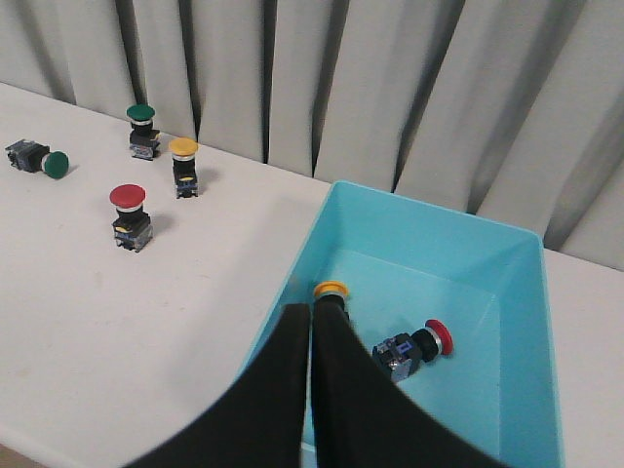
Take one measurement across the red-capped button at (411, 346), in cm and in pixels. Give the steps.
Real size ≈ 3.6 cm
Endpoints: (404, 332), (420, 365)
Apparent size = √((420 − 404)² + (365 − 332)²) = 37 px
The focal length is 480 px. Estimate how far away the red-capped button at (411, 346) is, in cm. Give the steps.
Depth = focal length × real size ÷ apparent size = 480 × 3.6 ÷ 37 = 46.7 cm
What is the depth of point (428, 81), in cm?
61.3
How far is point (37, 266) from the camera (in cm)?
55.3
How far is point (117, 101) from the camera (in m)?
0.797
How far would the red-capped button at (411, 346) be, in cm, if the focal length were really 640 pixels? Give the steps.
Depth = focal length × real size ÷ apparent size = 640 × 3.6 ÷ 37 = 62.3 cm
